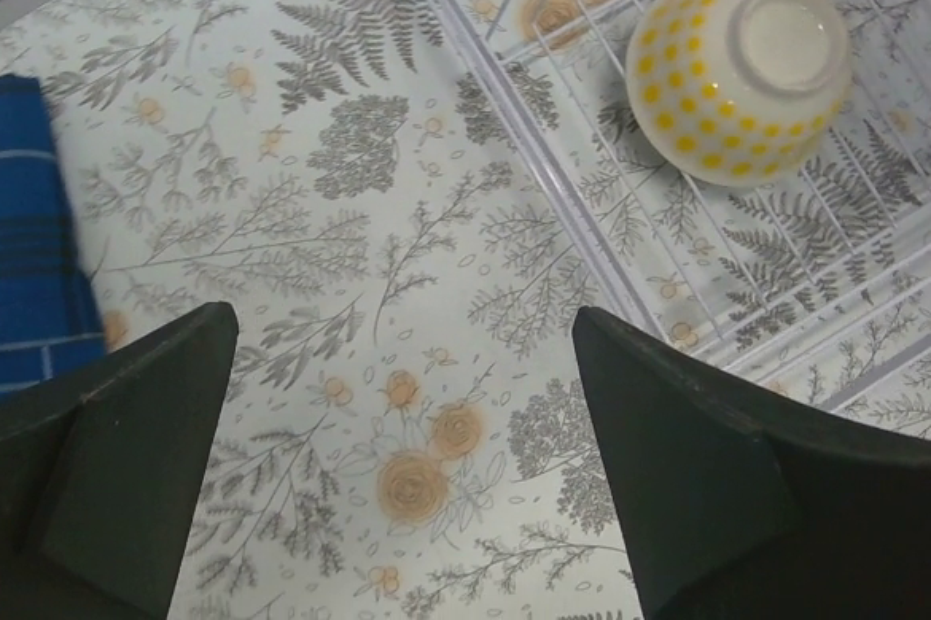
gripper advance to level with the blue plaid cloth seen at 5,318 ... 10 cm.
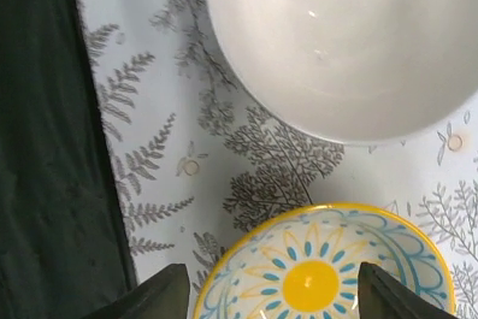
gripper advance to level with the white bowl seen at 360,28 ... 11 cm.
